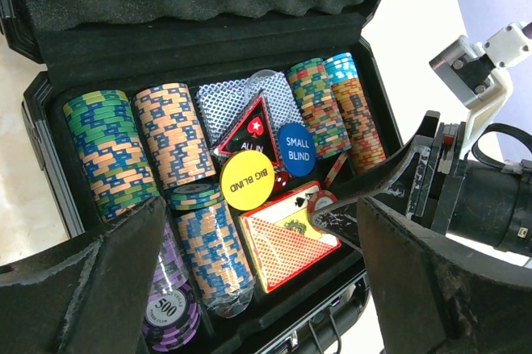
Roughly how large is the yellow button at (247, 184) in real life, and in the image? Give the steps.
True span ~ 4.7 cm
Endpoints: (247, 150), (247, 210)
Apparent span = 210 - 150 = 60 px
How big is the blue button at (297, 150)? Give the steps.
True span ~ 4.8 cm
Endpoints: (293, 122), (301, 176)
Apparent span = sqrt((301 - 293)**2 + (176 - 122)**2) = 55 px
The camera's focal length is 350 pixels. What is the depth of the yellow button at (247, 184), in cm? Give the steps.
Depth = focal length * true span / apparent span = 350 * 4.7 / 60 = 27.4 cm
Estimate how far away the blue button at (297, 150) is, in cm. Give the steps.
Depth = focal length * true span / apparent span = 350 * 4.8 / 55 = 30.5 cm
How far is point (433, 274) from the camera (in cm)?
8.4
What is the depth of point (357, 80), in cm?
35.3
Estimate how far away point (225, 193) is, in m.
0.26
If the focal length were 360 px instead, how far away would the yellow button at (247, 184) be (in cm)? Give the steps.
Depth = focal length * true span / apparent span = 360 * 4.7 / 60 = 28.2 cm
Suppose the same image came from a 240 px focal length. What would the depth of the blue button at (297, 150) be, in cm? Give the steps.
Depth = focal length * true span / apparent span = 240 * 4.8 / 55 = 20.9 cm
